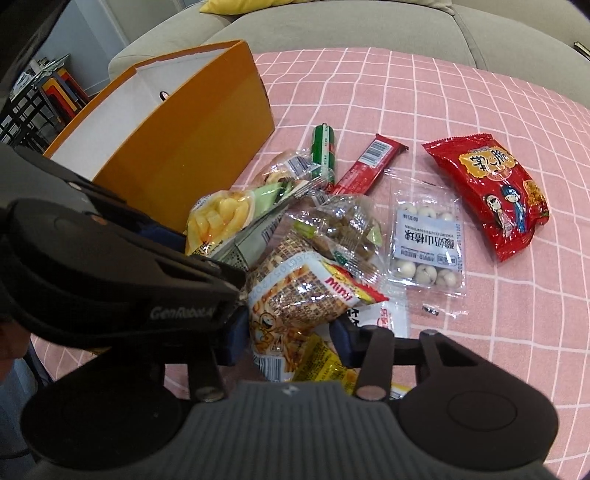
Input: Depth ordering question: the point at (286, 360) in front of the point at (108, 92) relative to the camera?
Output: Yes
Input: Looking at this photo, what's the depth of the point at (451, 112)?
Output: About 256 mm
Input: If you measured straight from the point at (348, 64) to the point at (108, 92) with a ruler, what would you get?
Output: About 348 mm
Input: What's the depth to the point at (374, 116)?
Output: About 273 mm
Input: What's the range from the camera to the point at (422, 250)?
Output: About 177 mm
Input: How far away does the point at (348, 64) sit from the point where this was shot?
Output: About 346 mm
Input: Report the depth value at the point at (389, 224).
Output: About 206 mm
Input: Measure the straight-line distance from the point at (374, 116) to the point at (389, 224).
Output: About 145 mm
